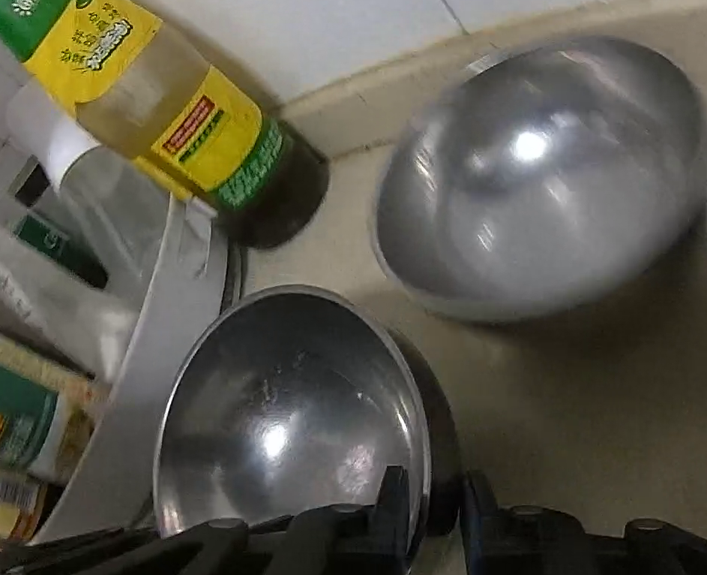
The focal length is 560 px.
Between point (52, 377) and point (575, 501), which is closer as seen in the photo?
point (575, 501)

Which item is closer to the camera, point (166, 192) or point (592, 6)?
point (592, 6)

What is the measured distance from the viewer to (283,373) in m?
0.175

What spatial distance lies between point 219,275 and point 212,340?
0.145m

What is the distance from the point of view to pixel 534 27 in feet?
0.726

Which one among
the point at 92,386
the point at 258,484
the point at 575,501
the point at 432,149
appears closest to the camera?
the point at 575,501

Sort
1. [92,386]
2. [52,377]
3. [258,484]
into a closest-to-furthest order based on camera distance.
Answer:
[258,484], [52,377], [92,386]

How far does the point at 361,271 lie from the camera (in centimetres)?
27.0

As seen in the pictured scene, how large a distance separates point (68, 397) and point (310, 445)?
0.544 ft

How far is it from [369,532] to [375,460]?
0.064 metres

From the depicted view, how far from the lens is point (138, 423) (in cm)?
25.7

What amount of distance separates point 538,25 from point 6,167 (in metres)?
0.489

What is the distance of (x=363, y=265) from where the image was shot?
0.888 ft

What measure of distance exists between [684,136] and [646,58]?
3.2 centimetres

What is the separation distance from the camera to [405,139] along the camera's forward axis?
197 millimetres

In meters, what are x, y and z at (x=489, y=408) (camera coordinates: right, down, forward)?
(0.047, 0.042, 0.188)

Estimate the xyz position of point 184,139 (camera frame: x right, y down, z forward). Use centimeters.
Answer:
(-8.5, -7.4, 26.2)

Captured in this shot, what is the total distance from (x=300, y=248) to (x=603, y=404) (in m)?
0.195

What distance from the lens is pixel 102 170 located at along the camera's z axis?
323 mm

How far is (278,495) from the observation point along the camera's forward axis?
0.562 ft

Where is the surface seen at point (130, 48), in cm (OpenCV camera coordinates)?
(-10.7, -11.3, 23.1)

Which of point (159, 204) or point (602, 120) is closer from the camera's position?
point (602, 120)

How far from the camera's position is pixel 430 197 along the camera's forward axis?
189 millimetres
